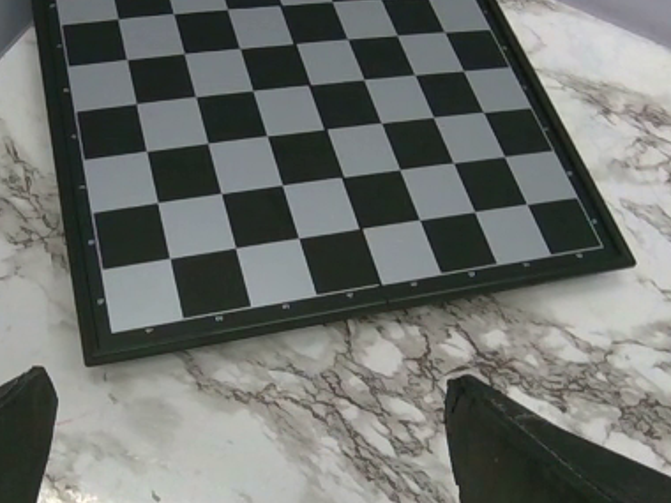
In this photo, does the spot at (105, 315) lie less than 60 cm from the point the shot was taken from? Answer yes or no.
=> Yes
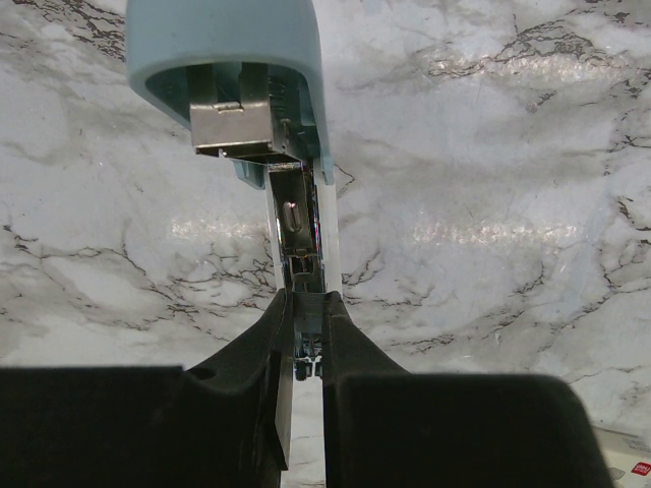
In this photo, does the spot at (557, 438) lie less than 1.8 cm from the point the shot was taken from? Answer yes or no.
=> No
